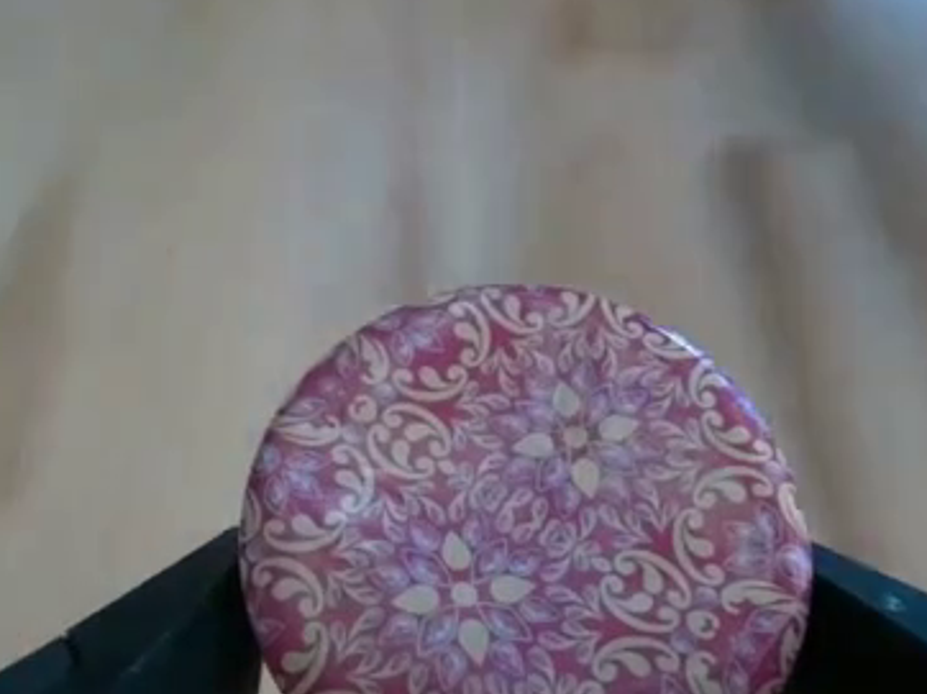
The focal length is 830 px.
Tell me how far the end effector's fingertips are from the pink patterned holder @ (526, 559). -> Approximately 0.026 m.
